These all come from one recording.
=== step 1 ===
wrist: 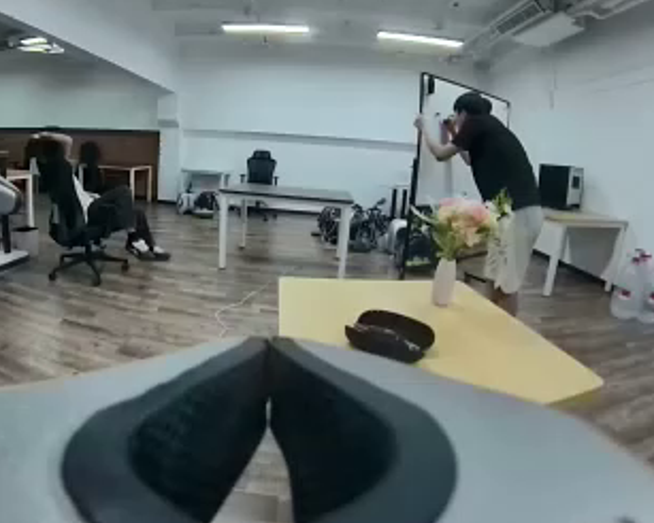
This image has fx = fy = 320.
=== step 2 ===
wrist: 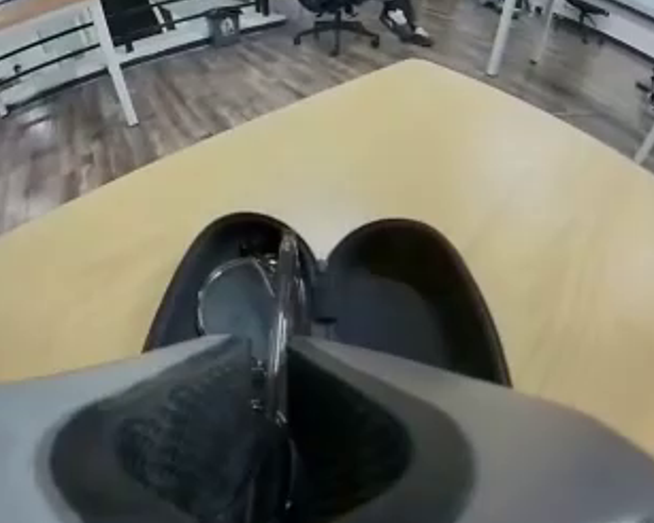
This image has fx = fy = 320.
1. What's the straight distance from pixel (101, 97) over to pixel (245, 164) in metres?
About 2.24 meters.
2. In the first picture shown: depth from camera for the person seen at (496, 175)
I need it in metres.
Looks like 1.61 meters.
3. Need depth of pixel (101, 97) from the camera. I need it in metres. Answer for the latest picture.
It's roughly 1.63 meters from the lens.
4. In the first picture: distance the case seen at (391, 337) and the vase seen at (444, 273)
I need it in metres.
Just about 0.33 meters.
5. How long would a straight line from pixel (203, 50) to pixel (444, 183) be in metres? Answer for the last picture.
My estimate is 2.74 meters.
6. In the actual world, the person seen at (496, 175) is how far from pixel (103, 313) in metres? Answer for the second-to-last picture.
Just about 2.59 meters.
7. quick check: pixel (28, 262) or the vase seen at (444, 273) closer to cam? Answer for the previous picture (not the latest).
The vase seen at (444, 273), it seems.
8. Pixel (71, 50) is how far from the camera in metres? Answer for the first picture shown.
2.39 meters, roughly.
